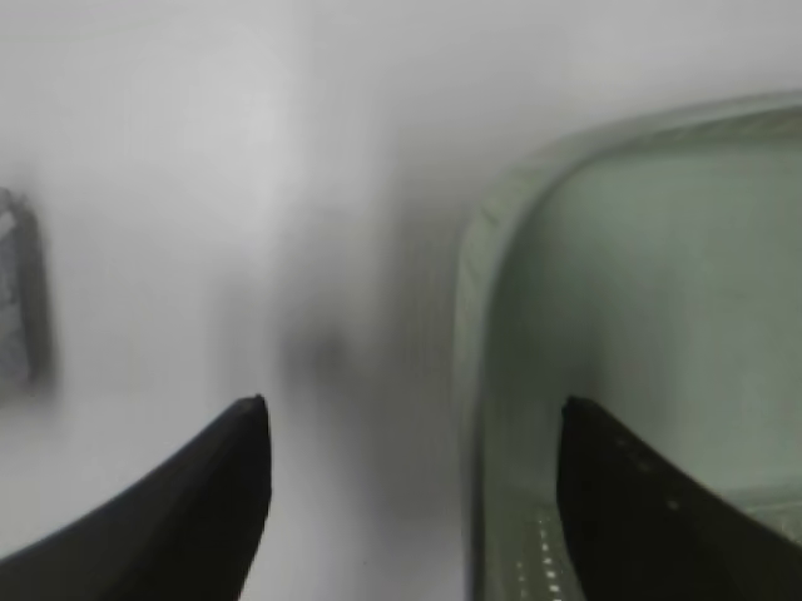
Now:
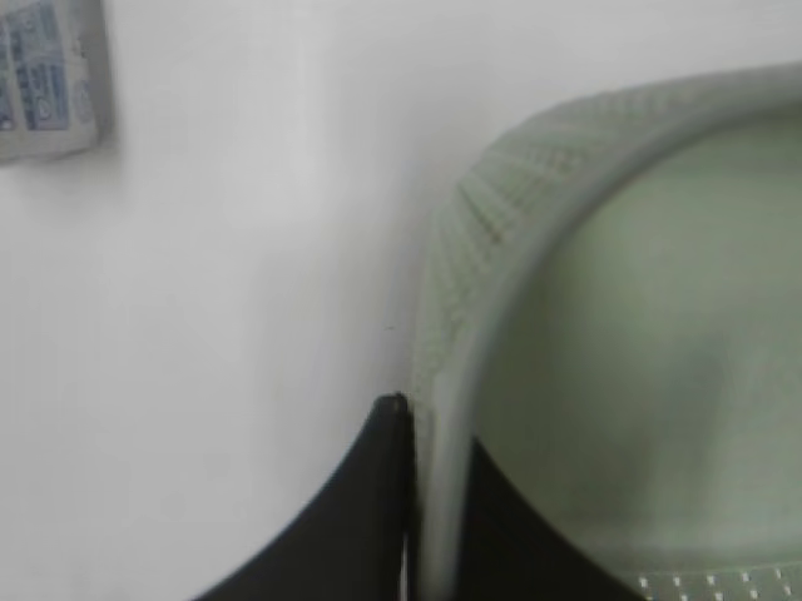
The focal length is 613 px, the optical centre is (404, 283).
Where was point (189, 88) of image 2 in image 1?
[135, 325]
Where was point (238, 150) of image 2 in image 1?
[189, 387]
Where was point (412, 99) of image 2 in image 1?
[383, 334]
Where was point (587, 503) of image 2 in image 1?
out of view
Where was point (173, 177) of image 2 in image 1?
[116, 415]
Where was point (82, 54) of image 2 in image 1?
[12, 299]
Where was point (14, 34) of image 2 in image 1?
out of view
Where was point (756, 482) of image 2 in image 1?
out of view
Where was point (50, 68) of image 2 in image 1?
out of view
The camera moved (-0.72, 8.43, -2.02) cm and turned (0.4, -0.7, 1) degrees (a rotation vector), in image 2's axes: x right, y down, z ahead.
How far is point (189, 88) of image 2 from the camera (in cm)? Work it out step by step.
In image 1: (135, 325)
Lens distortion: small
With the camera's turn undone = (135, 325) rotated by (-0.4, 0.7, -1) degrees = (145, 334)
Parallax in y = 334 - 88 = 246 px
Pixels from centre = 334 - 283 = 51 px
Depth = (focal length * move down - pixels from centre * move ahead) / parallax = (613 * 8.43 - 51 * (-2.02)) / 246 = (5167.59 - (-103.02)) / 246 = 5270.61 / 246 = 21.4 cm
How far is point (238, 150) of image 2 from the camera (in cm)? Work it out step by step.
In image 1: (189, 387)
Lens distortion: small
With the camera's turn undone = (189, 387) rotated by (-0.4, 0.7, -1) degrees = (199, 395)
Parallax in y = 395 - 150 = 245 px
Pixels from centre = 395 - 283 = 112 px
Depth = (focal length * move down - pixels from centre * move ahead) / parallax = (613 * 8.43 - 112 * (-2.02)) / 245 = (5167.59 - (-226.24)) / 245 = 5393.83 / 245 = 22.0 cm
